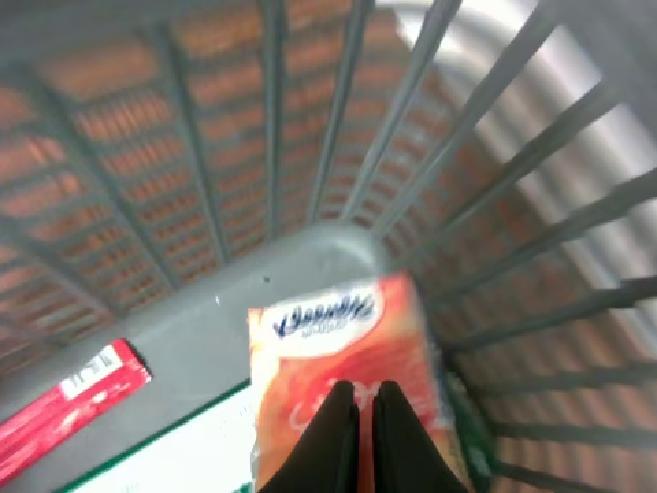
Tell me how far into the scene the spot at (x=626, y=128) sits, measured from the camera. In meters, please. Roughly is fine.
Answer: 0.15 m.
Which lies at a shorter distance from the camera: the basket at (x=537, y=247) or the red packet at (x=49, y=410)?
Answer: The basket.
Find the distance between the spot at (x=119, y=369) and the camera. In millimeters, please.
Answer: 287 mm.
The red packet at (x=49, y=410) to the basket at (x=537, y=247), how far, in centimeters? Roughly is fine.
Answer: 29 cm.
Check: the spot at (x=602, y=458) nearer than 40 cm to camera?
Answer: Yep.
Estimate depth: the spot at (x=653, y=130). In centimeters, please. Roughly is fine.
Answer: 14 cm.
